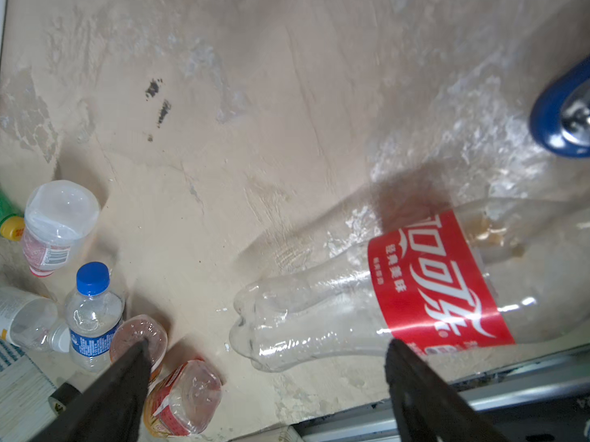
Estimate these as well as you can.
To reach the red-capped white bottle at <451, 260>, the blue label at <92, 347> would have to move horizontally in the image, toward the right.
To place the red-capped white bottle at <451, 260> at the blue cap at <92, 277>, the robot would have to move it horizontally to the left in the image.
The way the blue label at <92, 347> must go, vertically in the frame, to land at the blue cap at <92, 277> is up.
Vertical direction in the photo, the red-capped white bottle at <451, 260> to the blue label at <92, 347>: down.
versus the blue cap at <92, 277>, the red-capped white bottle at <451, 260> in camera depth: closer
The depth of the blue label at <92, 347> relative to the red-capped white bottle at <451, 260>, from the camera's perspective: farther.
